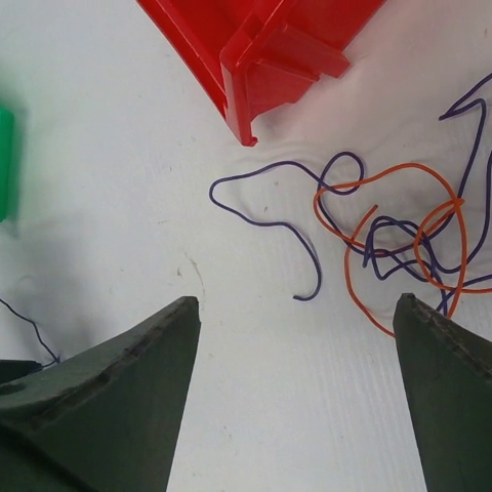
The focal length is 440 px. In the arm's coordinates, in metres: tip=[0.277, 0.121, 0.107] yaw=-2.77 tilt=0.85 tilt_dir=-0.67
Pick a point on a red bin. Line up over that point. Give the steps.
Red bin: at (259, 46)
Going straight down, the gripper lands at: (381, 252)
Offset right in the picture ≈ -0.023 m
Offset up in the picture ≈ 0.087 m
Picture right, in the arm's axes = (cos(yaw), sin(yaw)) = (cos(-2.77), sin(-2.77)) = (-0.932, -0.363)
Picture up, in the arm's axes = (-sin(yaw), cos(yaw)) = (0.363, -0.932)
Move = offset right × picture right + offset up × picture up = -0.023 × (-0.932, -0.363) + 0.087 × (0.363, -0.932) = (0.053, -0.073) m
Target = tip + move = (0.277, 0.121) + (0.053, -0.073) = (0.330, 0.048) m
Length of the move = √(0.053² + (-0.073)²) = 0.090 m
Lined up to begin with (within 0.02 m)? 0.090 ≥ 0.02, so no
